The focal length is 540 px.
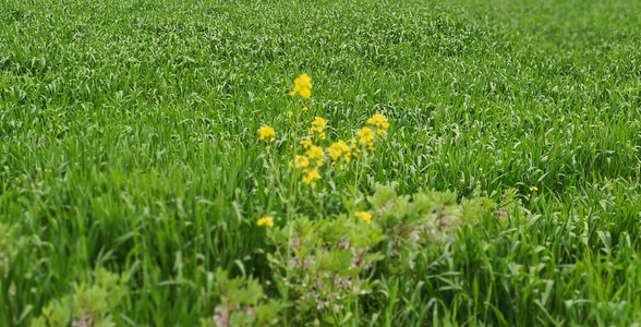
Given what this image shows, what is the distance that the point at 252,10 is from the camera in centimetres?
1376

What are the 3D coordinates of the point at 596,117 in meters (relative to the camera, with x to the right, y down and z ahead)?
(3.25, -0.54, 6.22)

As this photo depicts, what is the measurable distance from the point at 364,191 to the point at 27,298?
7.16 ft

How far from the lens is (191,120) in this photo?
18.9ft

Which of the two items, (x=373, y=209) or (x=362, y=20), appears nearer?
(x=373, y=209)

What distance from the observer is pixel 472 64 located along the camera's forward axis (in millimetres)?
9487

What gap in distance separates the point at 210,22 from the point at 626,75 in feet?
27.1

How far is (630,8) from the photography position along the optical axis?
1764cm

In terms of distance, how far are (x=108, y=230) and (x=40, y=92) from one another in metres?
4.91

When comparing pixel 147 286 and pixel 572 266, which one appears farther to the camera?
pixel 572 266

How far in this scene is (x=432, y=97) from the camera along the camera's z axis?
23.4ft

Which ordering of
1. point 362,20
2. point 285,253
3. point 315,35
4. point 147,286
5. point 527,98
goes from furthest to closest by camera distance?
point 362,20
point 315,35
point 527,98
point 285,253
point 147,286

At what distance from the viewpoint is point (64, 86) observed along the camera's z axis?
6964mm

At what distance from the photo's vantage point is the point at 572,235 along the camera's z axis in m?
3.54

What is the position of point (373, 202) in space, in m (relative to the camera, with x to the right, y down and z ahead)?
(0.29, 0.21, 2.97)

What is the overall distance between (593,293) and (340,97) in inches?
188

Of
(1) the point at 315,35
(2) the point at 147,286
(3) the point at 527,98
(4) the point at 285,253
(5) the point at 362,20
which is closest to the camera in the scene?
(2) the point at 147,286

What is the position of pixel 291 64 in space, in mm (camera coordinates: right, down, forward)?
(-481, -1649, 8961)

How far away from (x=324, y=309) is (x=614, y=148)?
3.96 metres

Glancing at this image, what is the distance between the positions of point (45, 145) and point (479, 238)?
11.6ft

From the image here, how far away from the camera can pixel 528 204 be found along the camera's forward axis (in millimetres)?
4660

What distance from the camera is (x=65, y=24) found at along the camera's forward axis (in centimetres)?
1081

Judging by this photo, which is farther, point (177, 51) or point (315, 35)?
point (315, 35)
